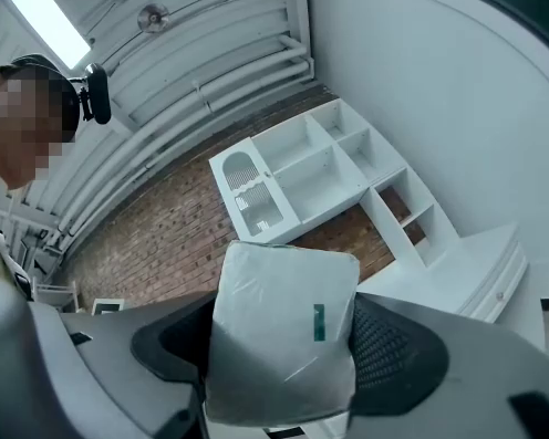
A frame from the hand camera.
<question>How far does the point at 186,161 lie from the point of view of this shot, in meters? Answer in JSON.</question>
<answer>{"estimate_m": 1.468}</answer>
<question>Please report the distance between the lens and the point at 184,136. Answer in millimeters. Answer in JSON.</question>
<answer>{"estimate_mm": 1337}</answer>
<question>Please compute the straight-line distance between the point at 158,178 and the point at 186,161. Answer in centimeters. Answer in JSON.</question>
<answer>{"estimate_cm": 35.5}</answer>
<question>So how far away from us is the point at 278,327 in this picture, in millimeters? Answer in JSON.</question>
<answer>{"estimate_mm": 70}</answer>
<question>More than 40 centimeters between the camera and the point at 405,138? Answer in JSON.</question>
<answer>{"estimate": true}</answer>
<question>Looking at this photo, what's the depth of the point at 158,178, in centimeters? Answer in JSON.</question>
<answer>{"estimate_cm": 149.9}</answer>
